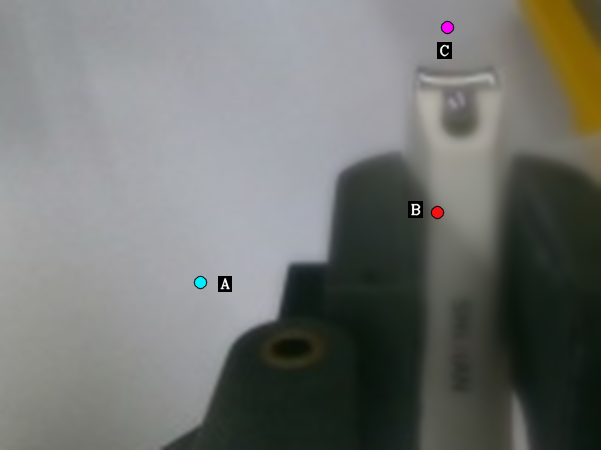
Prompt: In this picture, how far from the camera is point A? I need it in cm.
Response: roughly 30.9 cm

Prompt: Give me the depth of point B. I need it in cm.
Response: roughly 8.4 cm

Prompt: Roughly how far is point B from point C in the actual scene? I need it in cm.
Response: roughly 29.6 cm

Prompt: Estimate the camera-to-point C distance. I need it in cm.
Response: roughly 36.1 cm

